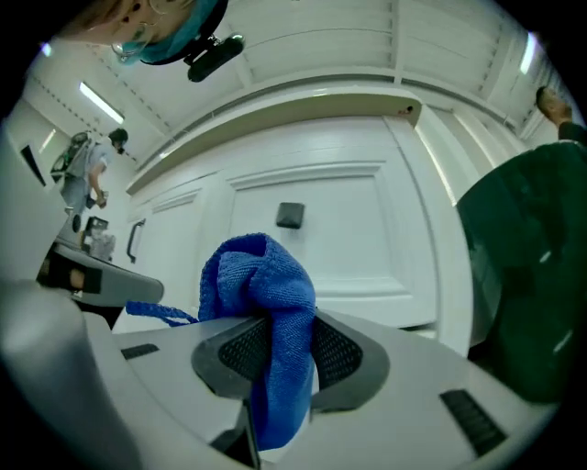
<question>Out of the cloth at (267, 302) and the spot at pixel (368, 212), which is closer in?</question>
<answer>the cloth at (267, 302)</answer>
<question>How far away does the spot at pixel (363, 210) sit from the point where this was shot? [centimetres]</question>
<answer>approximately 14.5 cm</answer>
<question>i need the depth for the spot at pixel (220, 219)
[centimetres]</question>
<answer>approximately 18.4 cm</answer>
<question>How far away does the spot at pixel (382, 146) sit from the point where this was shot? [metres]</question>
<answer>approximately 0.157 m</answer>
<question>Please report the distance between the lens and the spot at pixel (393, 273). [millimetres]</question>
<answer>approximately 119 mm</answer>
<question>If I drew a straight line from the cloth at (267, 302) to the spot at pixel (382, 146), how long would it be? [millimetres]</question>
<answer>approximately 237 mm</answer>
